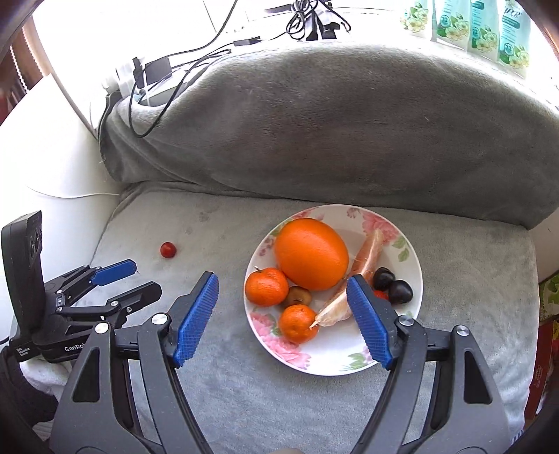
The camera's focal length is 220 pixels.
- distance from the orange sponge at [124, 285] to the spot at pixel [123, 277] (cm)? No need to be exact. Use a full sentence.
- This image doesn't seem to have an orange sponge in it.
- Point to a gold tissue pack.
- I'd need a view that shows the gold tissue pack, and this one doesn't.
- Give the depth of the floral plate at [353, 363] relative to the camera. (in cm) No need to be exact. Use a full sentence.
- In camera coordinates, the floral plate at [353, 363] has a depth of 15 centimetres.
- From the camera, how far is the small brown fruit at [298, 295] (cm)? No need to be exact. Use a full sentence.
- As far as I can tell, the small brown fruit at [298, 295] is 20 centimetres from the camera.
